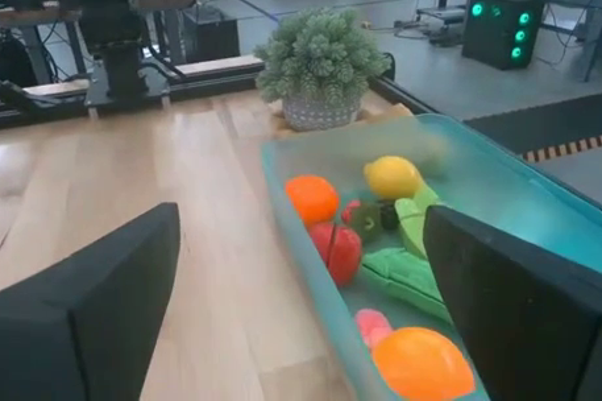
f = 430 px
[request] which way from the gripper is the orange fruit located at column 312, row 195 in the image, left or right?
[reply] Right.
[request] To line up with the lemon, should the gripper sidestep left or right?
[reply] Right.
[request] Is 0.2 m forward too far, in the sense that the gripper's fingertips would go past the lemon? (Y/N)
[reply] N.
